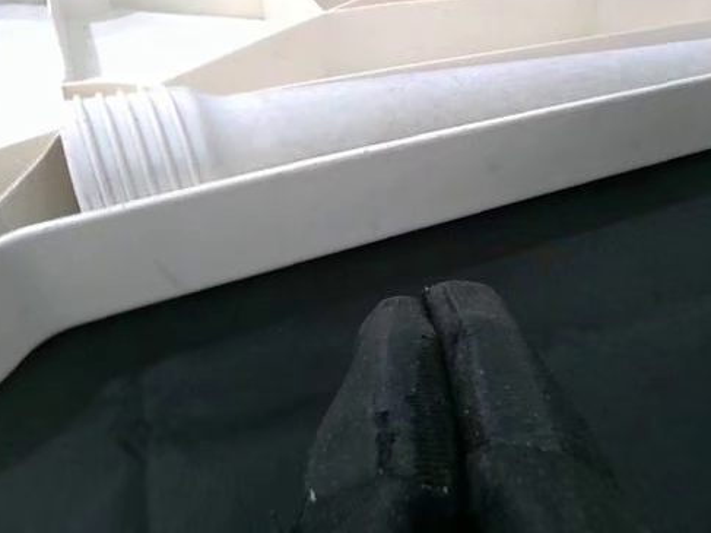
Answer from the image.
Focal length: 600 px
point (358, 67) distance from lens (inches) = 11.2
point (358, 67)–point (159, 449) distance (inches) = 8.0
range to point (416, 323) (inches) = 3.1
